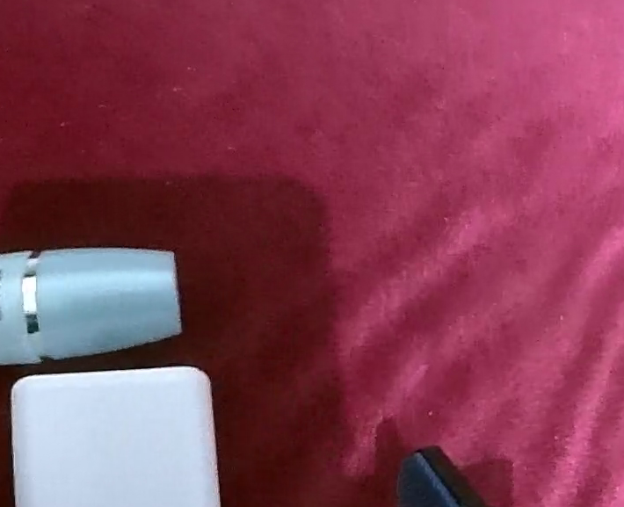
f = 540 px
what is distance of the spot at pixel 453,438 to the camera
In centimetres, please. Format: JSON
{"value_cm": 14}
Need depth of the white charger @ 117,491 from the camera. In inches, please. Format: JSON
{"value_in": 4}
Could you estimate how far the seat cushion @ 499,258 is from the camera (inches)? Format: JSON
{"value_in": 6}
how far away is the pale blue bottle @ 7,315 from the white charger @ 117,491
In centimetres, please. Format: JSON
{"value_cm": 4}
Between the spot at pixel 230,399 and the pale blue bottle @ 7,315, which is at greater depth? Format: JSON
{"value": "spot at pixel 230,399"}
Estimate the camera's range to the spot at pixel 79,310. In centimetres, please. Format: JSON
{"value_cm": 11}
